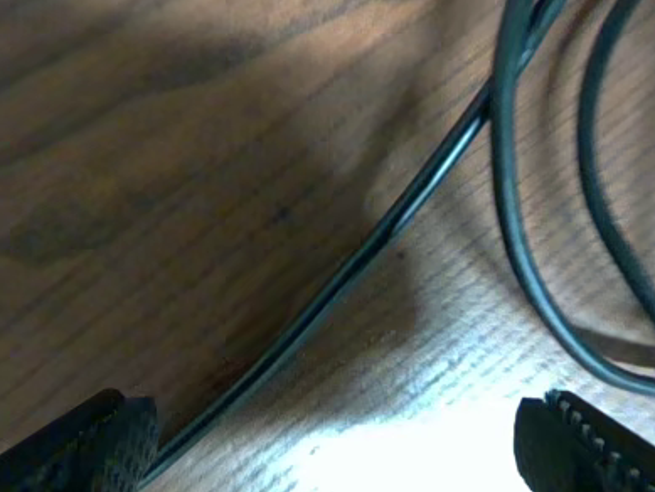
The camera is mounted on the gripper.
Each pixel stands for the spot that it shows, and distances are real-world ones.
The distance from the spot at x=330, y=443 to the spot at x=467, y=208 is 6.1 cm.
In camera coordinates, the spot at x=398, y=81 has a depth of 11.8 cm.
The distance separating the spot at x=270, y=197 and the spot at x=398, y=81 is roughly 3.8 cm.
From the lens, the spot at x=467, y=208 is about 12.2 cm away.
The range from the camera to the spot at x=298, y=219 is 11.7 cm.
Looking through the camera, the spot at x=371, y=437 is about 12.4 cm away.
